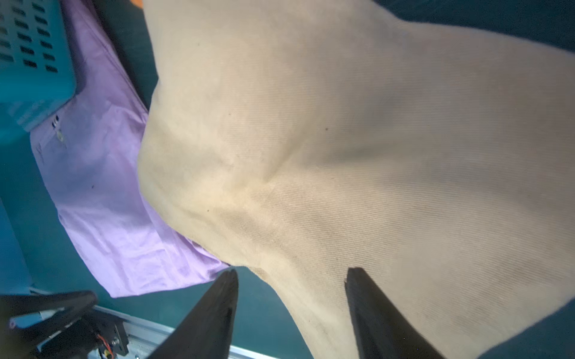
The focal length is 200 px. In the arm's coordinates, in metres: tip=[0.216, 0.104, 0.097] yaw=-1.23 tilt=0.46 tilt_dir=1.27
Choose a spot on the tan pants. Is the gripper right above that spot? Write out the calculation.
Tan pants: pixel (343, 139)
Spot straight below the gripper: (325, 229)
Gap right in the image ≈ 0.010 m
Gap up in the image ≈ 0.064 m
Image right, in the arm's axes = (cos(yaw), sin(yaw)) = (cos(-1.23), sin(-1.23)) = (0.334, -0.942)
Image up, in the arm's axes = (-sin(yaw), cos(yaw)) = (0.942, 0.334)
Move = gap right · image right + gap up · image up = 0.010 · (0.334, -0.942) + 0.064 · (0.942, 0.334) = (0.064, 0.012) m
New position = tip + move = (0.216, 0.104) + (0.064, 0.012) = (0.280, 0.116) m
Length of the move = √(0.064² + 0.012²) = 0.065 m
Lined up (within 0.02 m)? 0.065 ≥ 0.02, so no
